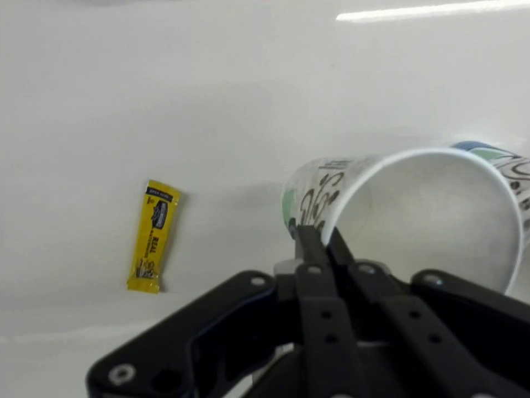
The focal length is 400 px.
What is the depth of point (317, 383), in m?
0.074
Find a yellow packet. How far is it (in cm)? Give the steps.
Location: (152, 237)
Edges: (137, 234), (169, 241)
Apparent span = √((169 - 137)² + (241 - 234)²) = 33 px
Physical span ≈ 2.7 cm
Depth = focal length · physical span / apparent span = 400 · 2.7 / 33 = 32.7 cm
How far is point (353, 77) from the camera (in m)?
0.286
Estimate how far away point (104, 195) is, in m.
0.326
